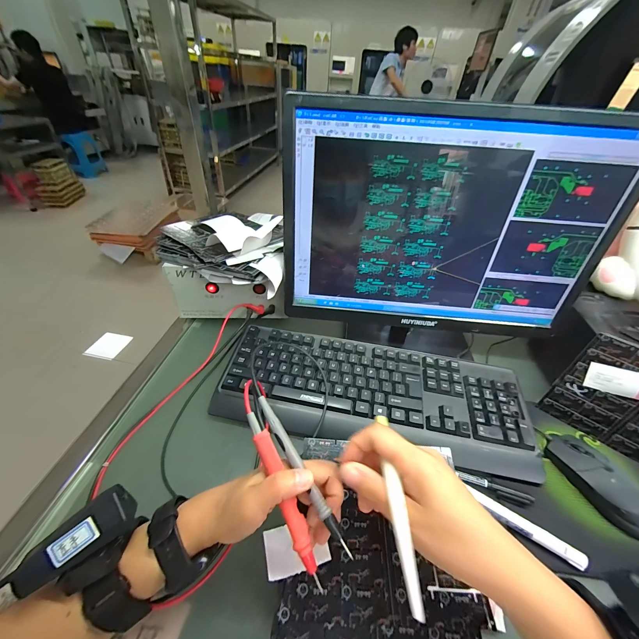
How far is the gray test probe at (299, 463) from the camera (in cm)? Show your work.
Endpoints: (259, 394), (349, 556)
Actual size: about 16.0 cm
Size in the image = sqrt((349 - 259)^2 + (556 - 394)^2) = 185 px
Focal length: about 280 px
Depth = focal length * actual size / size in the image = 280 * 16.0 / 185 = 24.2 cm
